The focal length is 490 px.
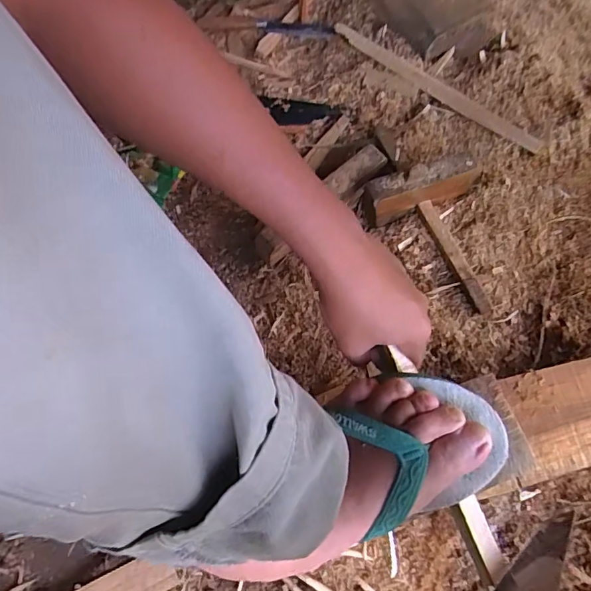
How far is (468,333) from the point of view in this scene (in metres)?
0.534

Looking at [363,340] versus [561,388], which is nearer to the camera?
[363,340]

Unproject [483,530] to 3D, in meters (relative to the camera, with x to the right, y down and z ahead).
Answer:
(0.135, 0.169, 0.350)

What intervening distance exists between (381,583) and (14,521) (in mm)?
379

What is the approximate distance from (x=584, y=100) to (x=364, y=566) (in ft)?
2.056

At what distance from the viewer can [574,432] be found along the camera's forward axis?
0.441 m

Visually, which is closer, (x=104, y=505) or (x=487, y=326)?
(x=104, y=505)

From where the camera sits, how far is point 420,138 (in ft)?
2.099

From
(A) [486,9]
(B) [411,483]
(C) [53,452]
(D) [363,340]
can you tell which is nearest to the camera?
(C) [53,452]

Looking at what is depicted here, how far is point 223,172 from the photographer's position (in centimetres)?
29.5

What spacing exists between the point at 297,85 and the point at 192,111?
0.465m

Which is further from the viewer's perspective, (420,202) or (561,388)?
(420,202)

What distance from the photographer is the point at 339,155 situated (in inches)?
25.16

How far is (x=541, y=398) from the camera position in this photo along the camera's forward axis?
0.450m

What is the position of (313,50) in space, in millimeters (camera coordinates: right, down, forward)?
(26, -364, 725)

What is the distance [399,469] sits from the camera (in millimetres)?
332

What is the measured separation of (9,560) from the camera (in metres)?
0.483

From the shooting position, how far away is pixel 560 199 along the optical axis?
59.4 cm

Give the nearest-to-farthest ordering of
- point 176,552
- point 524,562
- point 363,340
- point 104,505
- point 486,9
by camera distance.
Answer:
point 104,505 < point 176,552 < point 363,340 < point 524,562 < point 486,9

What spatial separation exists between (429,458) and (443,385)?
2.12 inches

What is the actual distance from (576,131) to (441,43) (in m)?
0.212

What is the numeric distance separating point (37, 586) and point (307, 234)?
0.441 metres

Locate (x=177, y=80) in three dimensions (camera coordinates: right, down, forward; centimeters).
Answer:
(-6.6, -12.1, 27.3)
